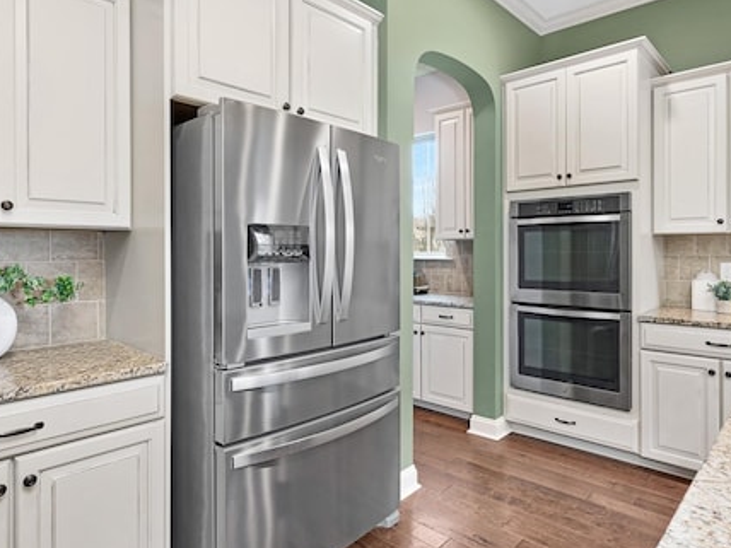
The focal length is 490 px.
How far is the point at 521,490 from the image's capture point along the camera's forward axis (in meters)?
2.71

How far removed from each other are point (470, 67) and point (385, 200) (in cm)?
142

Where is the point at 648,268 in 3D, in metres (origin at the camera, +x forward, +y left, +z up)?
(3.02, -1.78, 0.04)

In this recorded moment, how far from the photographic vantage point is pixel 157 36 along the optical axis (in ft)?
5.88

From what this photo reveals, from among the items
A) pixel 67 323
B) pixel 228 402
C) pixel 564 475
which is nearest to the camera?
pixel 228 402

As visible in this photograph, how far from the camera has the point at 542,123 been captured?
3214 mm

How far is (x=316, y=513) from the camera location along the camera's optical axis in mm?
1980

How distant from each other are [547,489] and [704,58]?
115 inches

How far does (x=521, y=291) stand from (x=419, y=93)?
251 centimetres

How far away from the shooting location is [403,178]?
2625mm

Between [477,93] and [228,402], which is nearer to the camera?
[228,402]

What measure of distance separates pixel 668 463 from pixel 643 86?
225cm

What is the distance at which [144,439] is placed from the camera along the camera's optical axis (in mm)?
1770

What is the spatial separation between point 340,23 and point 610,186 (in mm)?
1905

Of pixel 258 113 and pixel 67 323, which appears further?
pixel 67 323

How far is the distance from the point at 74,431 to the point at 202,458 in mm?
409

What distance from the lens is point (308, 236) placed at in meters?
1.91

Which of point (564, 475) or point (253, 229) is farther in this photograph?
point (564, 475)

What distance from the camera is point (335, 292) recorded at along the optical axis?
200 centimetres

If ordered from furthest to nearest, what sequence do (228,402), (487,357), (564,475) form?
(487,357)
(564,475)
(228,402)

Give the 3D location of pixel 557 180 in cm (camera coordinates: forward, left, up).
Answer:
(316, -127, 62)

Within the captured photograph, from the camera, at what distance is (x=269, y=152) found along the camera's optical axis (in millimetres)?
1765

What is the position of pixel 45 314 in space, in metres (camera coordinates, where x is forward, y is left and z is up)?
(2.07, 1.30, -0.16)
